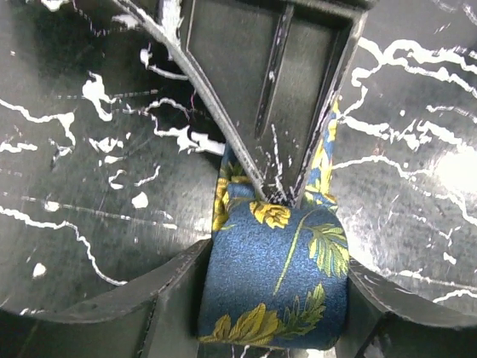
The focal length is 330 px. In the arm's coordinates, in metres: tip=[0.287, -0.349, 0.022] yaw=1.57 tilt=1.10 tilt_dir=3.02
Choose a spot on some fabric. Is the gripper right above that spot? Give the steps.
Fabric: pixel (275, 291)
Where the gripper would land: (266, 250)
Error right in the image ≈ -0.006 m (as if seen from straight overhead; perspective puts the point's pixel right of the landing spot)
Error up in the image ≈ -0.017 m
Image right, in the arm's axes = (cos(yaw), sin(yaw)) = (cos(1.57), sin(1.57)) = (0.001, 1.000)
Image up, in the arm's axes = (-sin(yaw), cos(yaw)) = (-1.000, 0.001)
Move = error right × image right + error up × image up = -0.006 × (0.001, 1.000) + (-0.017) × (-1.000, 0.001) = (0.017, -0.006) m
New position = tip + move = (0.287, -0.349) + (0.017, -0.006) = (0.304, -0.355) m
Length of the move = √(0.017² + (-0.006)²) = 0.018 m
Lined up (within 0.02 m)? 0.018 < 0.02, so yes
